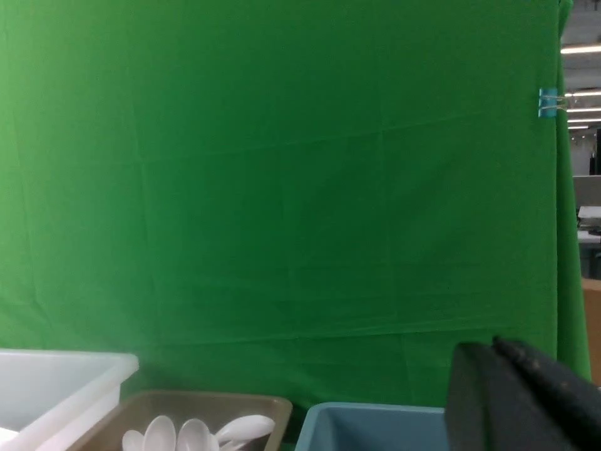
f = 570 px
depth from camera for point (164, 345) 74.5 cm
Need depth of point (146, 352) from the camera. 75.1 cm
I'm checking: point (20, 257) further than 140 cm from the camera? no
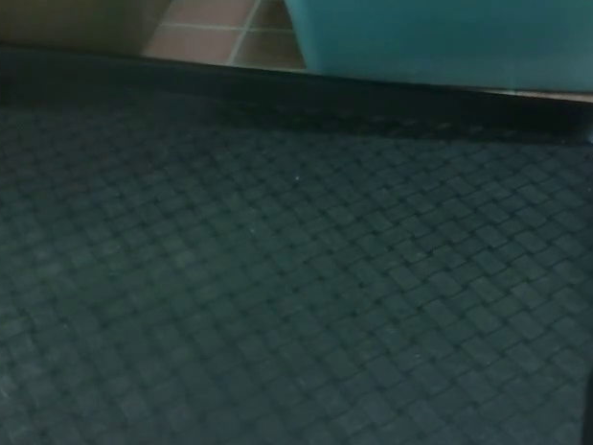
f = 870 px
depth from camera for point (364, 204) 34.0 cm
Need depth of point (58, 419) from the camera. 27.2 cm
I'm checking: point (89, 41) further than 70 cm from the camera? no
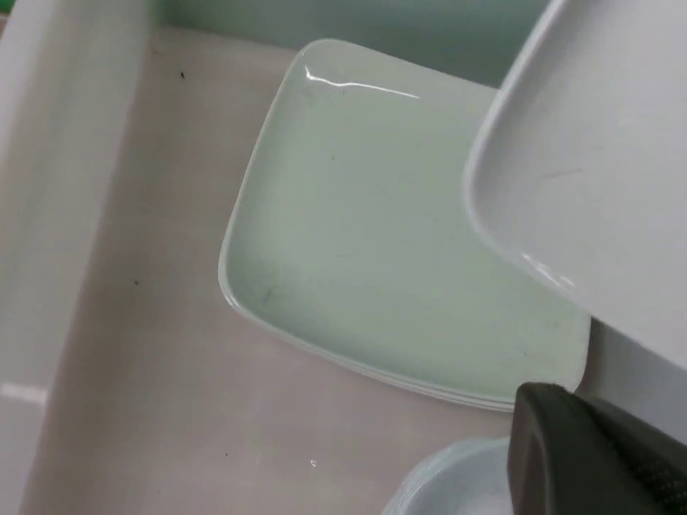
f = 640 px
depth from camera for point (2, 462) 32.5 cm
Need depth of point (18, 350) from the camera. 32.5 cm
I'm checking: point (198, 166) further than 20 cm from the camera? yes
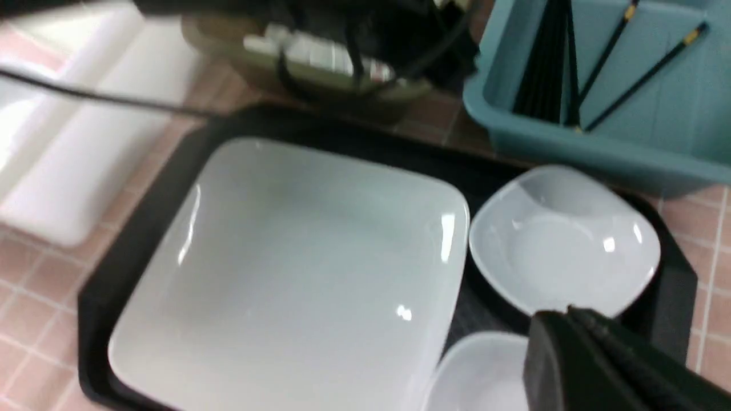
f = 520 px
depth from camera for point (205, 261) 42.8 cm
Need depth of point (26, 188) from the camera. 36.8 cm
I'm checking: point (15, 343) further than 100 cm from the camera? no
